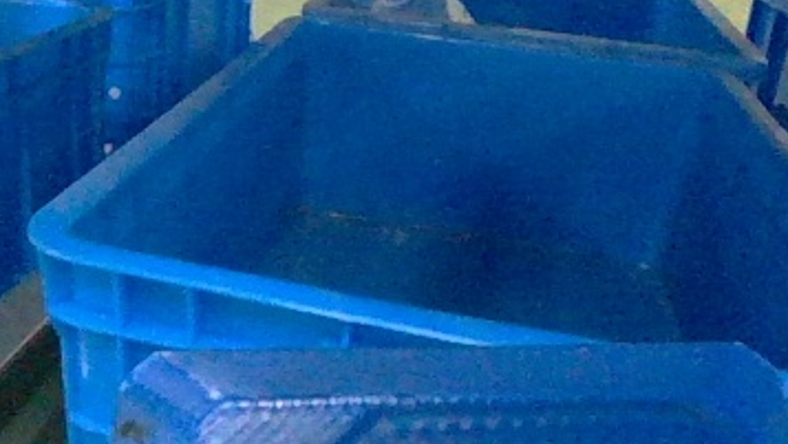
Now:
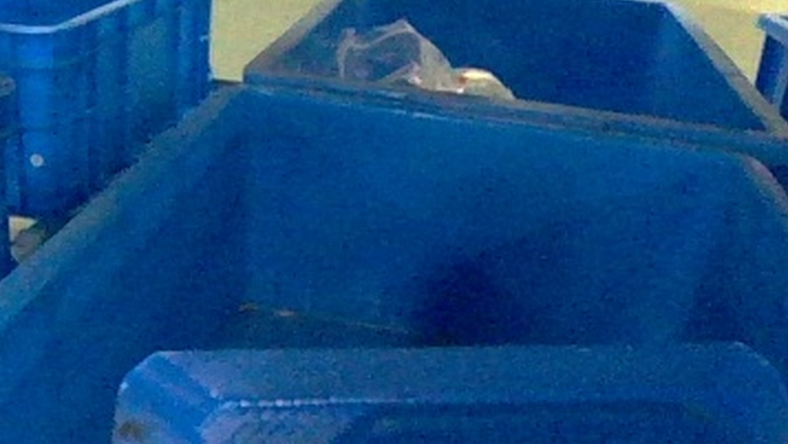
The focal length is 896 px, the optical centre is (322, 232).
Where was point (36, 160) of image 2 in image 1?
[114, 92]
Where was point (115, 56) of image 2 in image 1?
[179, 7]
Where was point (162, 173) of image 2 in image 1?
[252, 69]
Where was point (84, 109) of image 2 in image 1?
[155, 50]
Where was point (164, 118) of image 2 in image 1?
[213, 69]
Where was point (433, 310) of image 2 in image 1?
[461, 210]
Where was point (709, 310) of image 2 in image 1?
[693, 198]
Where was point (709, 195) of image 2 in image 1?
[694, 105]
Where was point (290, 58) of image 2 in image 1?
[336, 4]
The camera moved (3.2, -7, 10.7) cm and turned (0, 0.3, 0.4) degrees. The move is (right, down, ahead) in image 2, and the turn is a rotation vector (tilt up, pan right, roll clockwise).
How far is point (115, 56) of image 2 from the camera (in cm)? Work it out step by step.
Match in image 1: (179, 7)
Lens distortion: small
With the camera's turn undone = (179, 7) rotated by (0, -0.3, -0.4) degrees = (173, 8)
Shift in x = 173 - 115 = 58 px
Pixels from centre = 173 - 322 = -149 px
Depth = (focal length * move right - pixels from centre * move ahead) / shift = (896 * 3.2 - (-149) * 10.7) / 58 = (2867.2 - (-1594.3)) / 58 = 4461.5 / 58 = 76.9 cm
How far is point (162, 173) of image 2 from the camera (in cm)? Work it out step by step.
Match in image 1: (252, 69)
Lens distortion: small
With the camera's turn undone = (252, 69) rotated by (0, -0.3, -0.4) degrees = (246, 69)
Shift in y = 69 - 173 = -104 px
Pixels from centre = 69 - 232 = -163 px
Depth = (focal length * move down - pixels from centre * move ahead) / shift = (896 * (-7) - (-163) * 10.7) / (-104) = (-6272 - (-1744.1)) / (-104) = -4527.9 / (-104) = 43.5 cm
